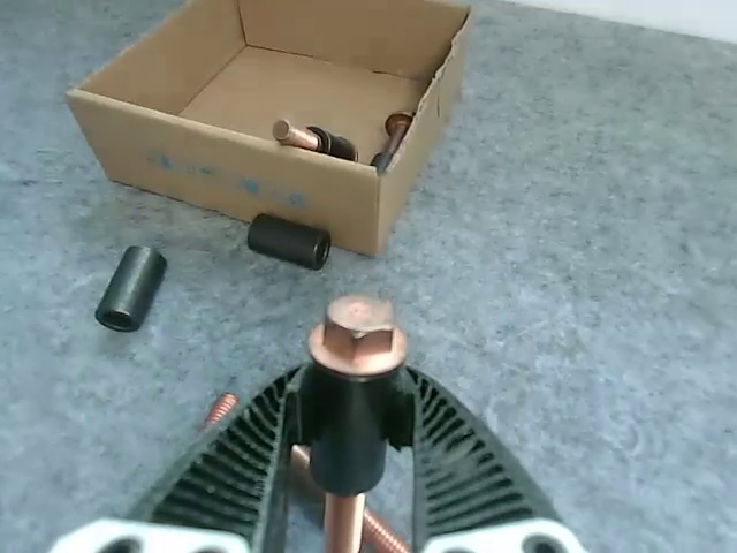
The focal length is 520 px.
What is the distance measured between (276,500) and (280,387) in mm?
30

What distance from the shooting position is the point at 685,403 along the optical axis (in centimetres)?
19.8

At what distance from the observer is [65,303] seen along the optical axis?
0.226m

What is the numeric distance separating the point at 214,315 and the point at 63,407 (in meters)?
0.064

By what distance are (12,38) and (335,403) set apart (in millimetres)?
416

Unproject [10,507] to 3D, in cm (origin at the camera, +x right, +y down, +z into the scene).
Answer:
(-12.6, 7.8, 17.5)

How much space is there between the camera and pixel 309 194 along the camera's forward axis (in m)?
0.222

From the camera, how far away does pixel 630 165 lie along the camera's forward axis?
282mm

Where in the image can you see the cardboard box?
(232,173)

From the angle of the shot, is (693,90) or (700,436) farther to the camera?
(693,90)

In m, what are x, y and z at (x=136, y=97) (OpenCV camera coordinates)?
(-0.128, -0.094, 0.272)

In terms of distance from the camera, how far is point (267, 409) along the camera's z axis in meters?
0.103

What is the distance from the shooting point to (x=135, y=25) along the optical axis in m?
0.377

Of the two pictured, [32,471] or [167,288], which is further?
[167,288]

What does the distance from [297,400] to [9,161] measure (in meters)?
0.270

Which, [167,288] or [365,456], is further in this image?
[167,288]

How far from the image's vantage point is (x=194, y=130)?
0.218 metres

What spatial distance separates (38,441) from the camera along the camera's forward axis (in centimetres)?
18.9
